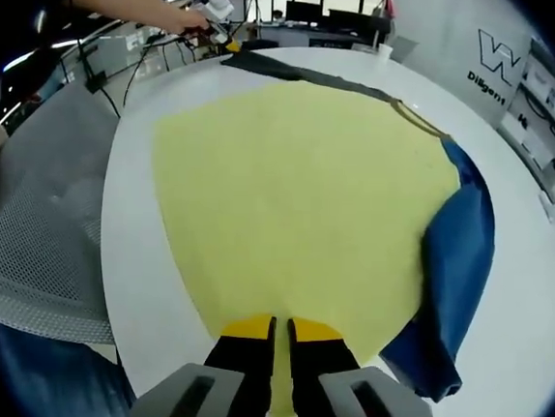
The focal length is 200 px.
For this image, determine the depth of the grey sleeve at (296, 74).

36.0 centimeters

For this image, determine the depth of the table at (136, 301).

11.8 centimeters

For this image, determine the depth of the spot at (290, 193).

17.6 centimeters

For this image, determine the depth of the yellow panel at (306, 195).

17.5 centimeters

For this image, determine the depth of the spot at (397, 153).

21.7 centimeters

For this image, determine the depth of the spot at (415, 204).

17.2 centimeters

